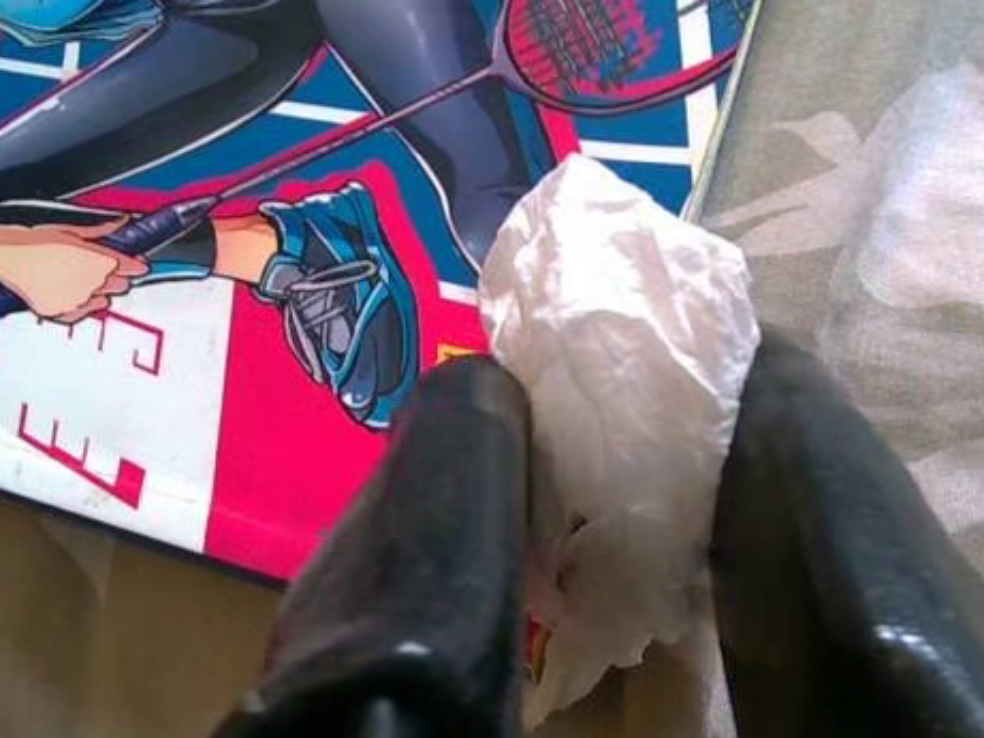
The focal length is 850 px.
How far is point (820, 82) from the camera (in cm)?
12.3
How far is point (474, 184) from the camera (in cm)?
12.4
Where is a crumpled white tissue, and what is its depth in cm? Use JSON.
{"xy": [624, 357], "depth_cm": 7.9}
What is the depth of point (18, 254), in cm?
14.0
